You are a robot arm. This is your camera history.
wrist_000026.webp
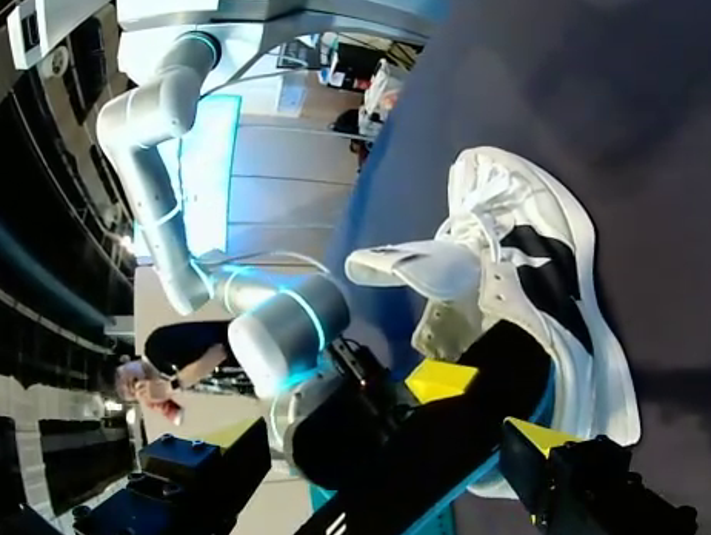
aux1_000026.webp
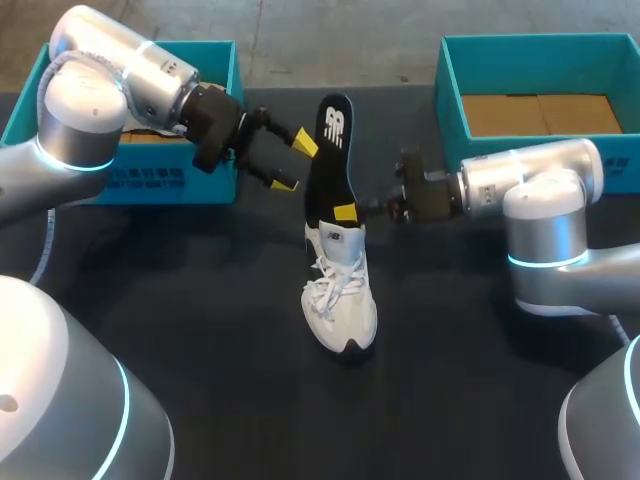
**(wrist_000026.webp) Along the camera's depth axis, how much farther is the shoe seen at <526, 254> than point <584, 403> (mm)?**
52 mm

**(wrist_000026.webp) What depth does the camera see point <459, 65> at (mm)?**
364 mm

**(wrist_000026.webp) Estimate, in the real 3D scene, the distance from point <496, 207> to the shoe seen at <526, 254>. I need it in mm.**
44 mm

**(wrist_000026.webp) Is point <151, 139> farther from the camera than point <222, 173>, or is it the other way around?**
Point <222, 173>

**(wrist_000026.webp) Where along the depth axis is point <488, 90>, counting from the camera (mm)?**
311 mm

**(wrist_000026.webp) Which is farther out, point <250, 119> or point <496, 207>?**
Point <250, 119>

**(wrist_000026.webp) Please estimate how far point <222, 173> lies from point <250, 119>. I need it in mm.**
1330 mm

